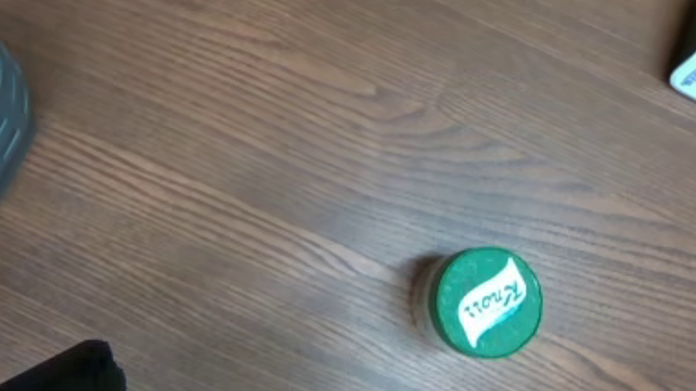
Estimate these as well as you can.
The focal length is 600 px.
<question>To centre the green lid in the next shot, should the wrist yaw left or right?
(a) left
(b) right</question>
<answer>b</answer>
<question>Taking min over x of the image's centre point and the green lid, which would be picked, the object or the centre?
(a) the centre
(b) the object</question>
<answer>a</answer>
